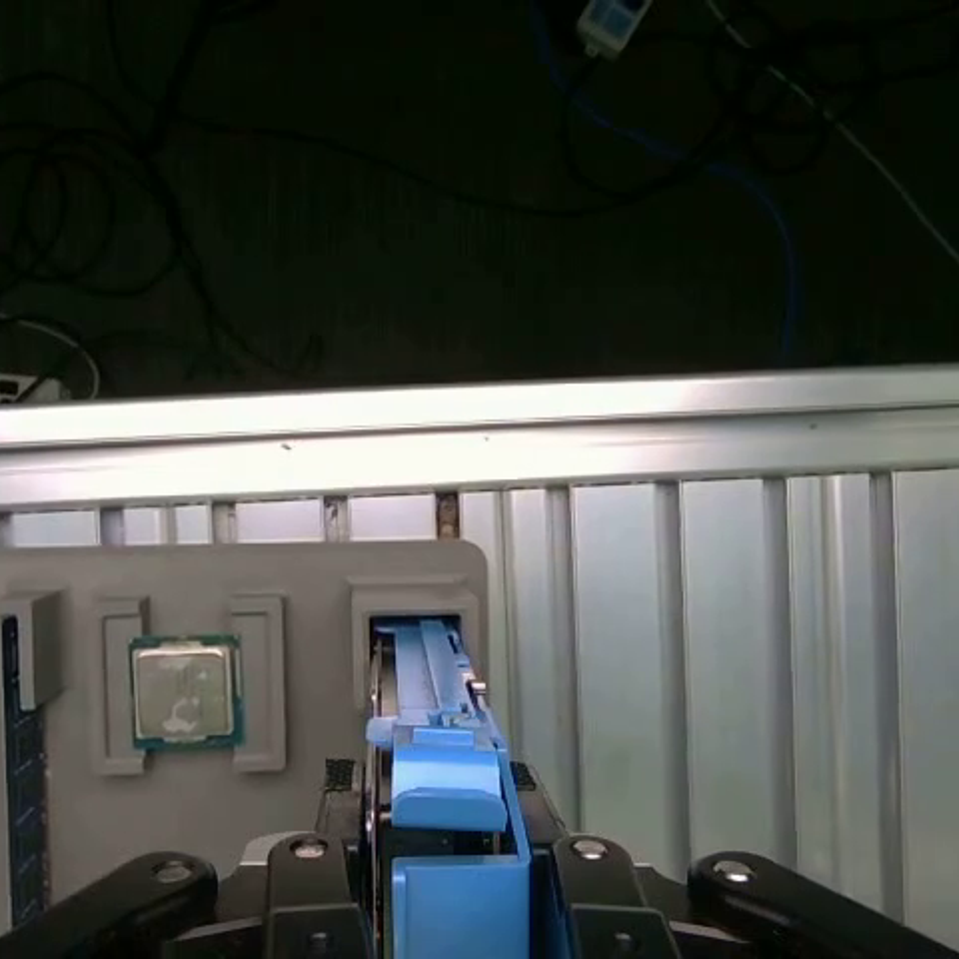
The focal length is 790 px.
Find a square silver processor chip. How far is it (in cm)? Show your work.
Location: (182, 678)
Opposite edges: (181, 640), (186, 742)
Size in pixels = √((186 - 181)² + (742 - 640)²) = 102 px
Physical size ≈ 3.4 cm
Depth = focal length × physical size / size in pixels = 790 × 3.4 / 102 = 26.3 cm
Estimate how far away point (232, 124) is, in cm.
109.5
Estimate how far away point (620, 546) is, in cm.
28.7
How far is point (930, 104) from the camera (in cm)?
112.5
